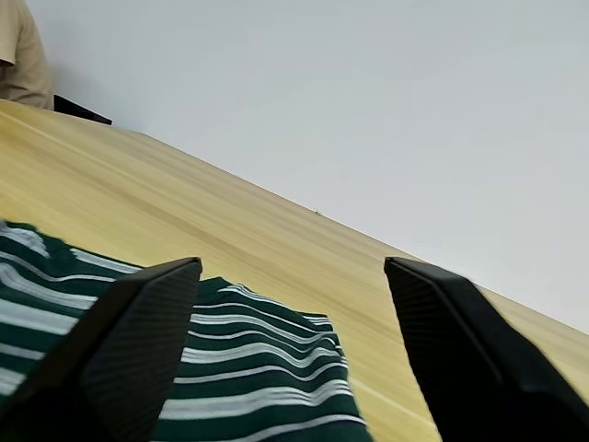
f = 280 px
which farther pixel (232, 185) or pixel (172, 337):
pixel (232, 185)
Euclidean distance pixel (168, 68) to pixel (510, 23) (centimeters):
74.9
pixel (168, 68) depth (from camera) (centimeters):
71.5
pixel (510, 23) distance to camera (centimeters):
50.6
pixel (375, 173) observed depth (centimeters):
62.7
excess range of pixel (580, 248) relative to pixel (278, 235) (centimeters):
9.9
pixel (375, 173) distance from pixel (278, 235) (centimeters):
30.1
